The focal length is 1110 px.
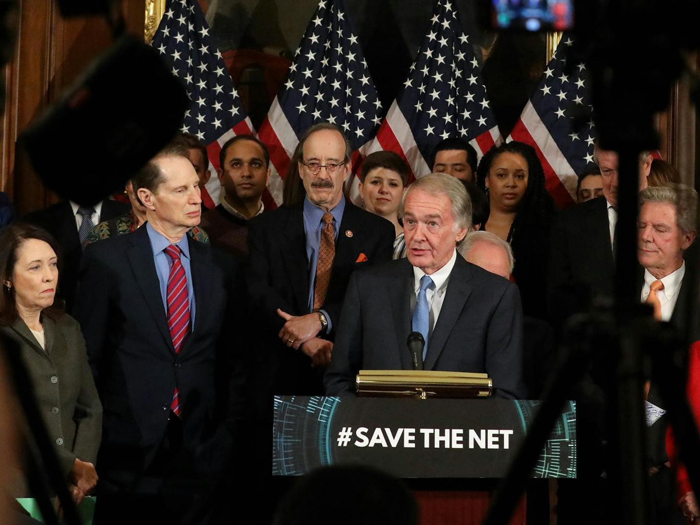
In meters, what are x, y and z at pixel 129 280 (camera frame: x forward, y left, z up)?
(4.83, 0.95, -0.08)

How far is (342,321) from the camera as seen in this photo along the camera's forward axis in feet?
14.3

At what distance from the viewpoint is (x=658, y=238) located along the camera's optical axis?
15.4ft

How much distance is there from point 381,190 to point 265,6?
1.97 m

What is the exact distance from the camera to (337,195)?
17.6 feet

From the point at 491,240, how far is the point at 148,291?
1.52 metres

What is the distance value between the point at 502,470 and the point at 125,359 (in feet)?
6.62

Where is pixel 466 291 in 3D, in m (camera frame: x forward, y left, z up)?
(4.34, -0.46, -0.11)

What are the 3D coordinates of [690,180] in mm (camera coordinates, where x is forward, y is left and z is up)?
(6003, -1864, 447)

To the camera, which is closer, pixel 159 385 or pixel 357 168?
pixel 159 385

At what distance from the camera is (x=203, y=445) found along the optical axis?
4.77 meters

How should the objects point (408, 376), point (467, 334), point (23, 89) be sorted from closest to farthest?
point (408, 376) < point (467, 334) < point (23, 89)

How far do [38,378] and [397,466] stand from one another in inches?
69.2

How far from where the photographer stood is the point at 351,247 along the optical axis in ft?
17.1

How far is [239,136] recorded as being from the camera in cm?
642

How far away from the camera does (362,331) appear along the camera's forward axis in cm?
434

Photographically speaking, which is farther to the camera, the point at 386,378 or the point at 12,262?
the point at 12,262

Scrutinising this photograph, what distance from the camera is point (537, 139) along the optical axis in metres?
6.83

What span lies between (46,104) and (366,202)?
209cm

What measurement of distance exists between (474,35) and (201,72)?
5.81 ft

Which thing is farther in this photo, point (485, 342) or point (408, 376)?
point (485, 342)

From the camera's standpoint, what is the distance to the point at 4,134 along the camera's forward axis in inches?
254

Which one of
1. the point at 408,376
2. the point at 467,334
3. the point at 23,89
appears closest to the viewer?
the point at 408,376
